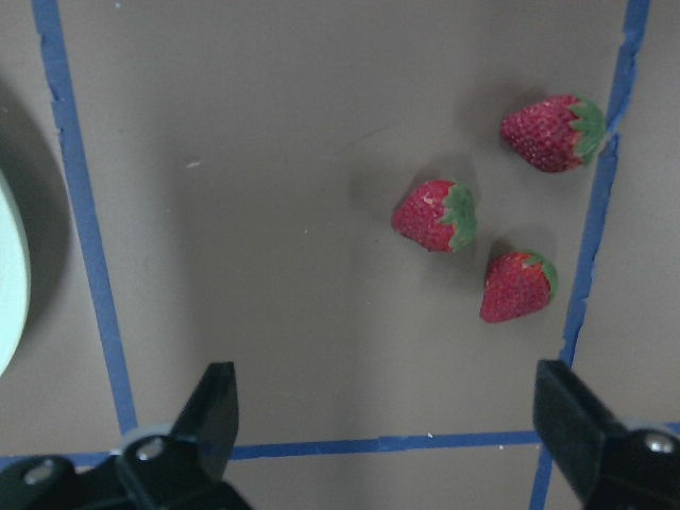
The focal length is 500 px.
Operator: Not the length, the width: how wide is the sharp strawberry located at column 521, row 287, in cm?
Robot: 3.2 cm
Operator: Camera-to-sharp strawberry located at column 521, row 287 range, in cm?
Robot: 21.8 cm
